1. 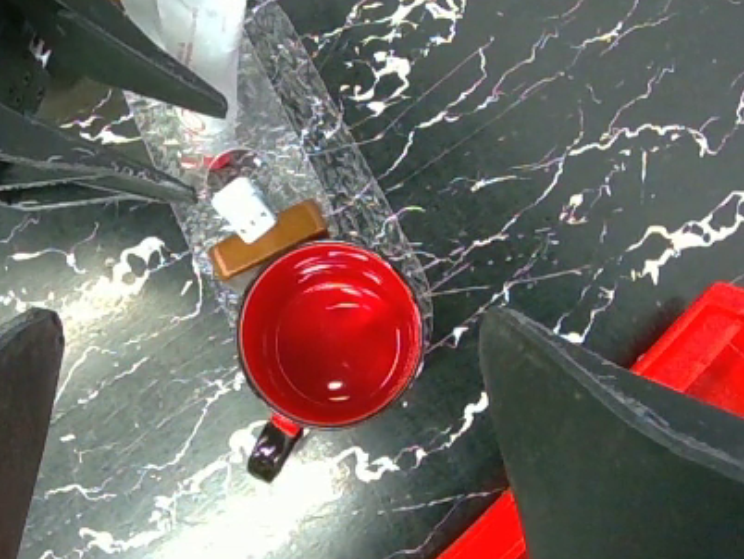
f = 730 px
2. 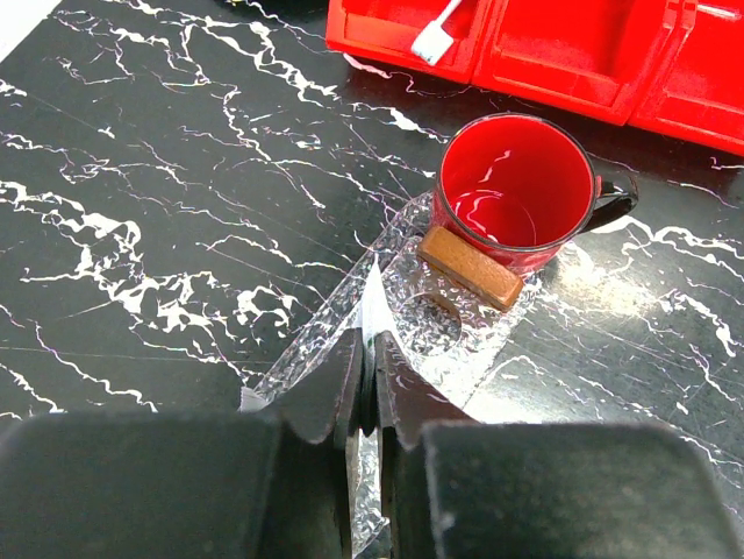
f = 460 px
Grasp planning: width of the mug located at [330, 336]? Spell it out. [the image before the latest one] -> Nine centimetres
